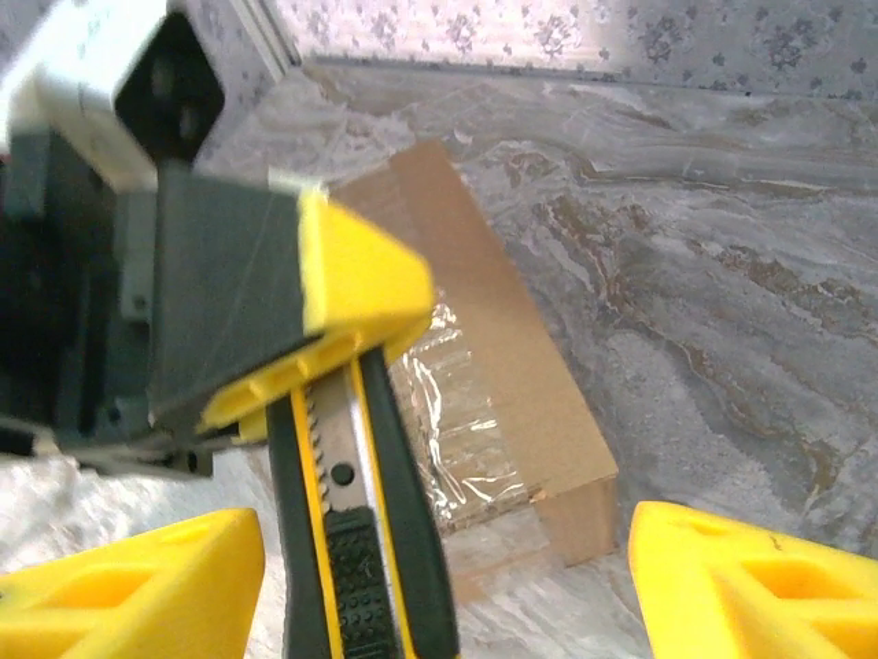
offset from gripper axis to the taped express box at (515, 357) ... 33 mm right, then 41 mm down
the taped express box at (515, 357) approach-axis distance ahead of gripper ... 142 mm
